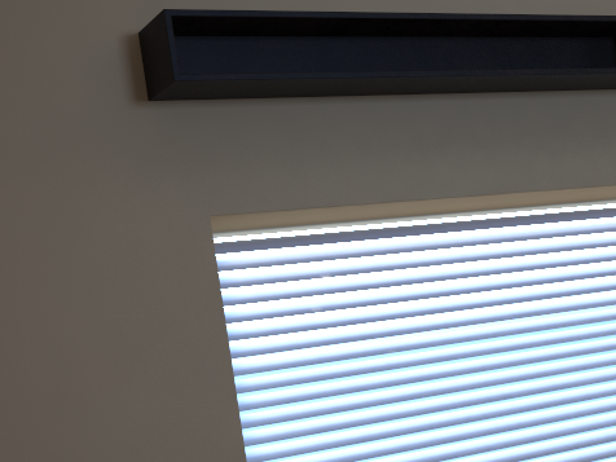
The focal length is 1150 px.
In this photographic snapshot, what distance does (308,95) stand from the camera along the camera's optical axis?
12.3ft

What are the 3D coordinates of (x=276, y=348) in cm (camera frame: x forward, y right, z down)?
(396, -11, 41)

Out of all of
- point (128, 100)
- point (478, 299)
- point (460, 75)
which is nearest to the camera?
point (128, 100)

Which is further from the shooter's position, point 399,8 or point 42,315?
point 399,8

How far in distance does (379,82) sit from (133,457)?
1.43 meters

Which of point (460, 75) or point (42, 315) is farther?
point (460, 75)

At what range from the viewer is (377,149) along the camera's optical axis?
12.8 feet

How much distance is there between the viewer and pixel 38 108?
3.32 metres

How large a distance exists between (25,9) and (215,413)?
1315 millimetres

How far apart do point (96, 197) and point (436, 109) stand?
131 cm

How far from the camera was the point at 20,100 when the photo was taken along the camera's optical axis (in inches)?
130

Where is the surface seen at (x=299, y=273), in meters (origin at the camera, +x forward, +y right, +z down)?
(4.07, -0.03, 0.15)

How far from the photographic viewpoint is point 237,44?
144 inches

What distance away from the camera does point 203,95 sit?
3541 millimetres

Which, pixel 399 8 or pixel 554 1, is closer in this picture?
pixel 399 8

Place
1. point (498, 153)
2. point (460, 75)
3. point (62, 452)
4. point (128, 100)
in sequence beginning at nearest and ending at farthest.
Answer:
point (62, 452), point (128, 100), point (460, 75), point (498, 153)

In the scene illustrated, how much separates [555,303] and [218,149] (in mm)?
1738

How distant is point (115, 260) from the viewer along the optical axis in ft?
11.0

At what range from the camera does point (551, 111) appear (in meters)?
4.31

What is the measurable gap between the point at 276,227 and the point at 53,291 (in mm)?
1025

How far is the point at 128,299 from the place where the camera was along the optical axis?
3.35 meters

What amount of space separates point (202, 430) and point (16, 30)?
1.29 m

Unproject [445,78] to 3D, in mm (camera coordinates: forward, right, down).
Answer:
(3848, 450, -498)
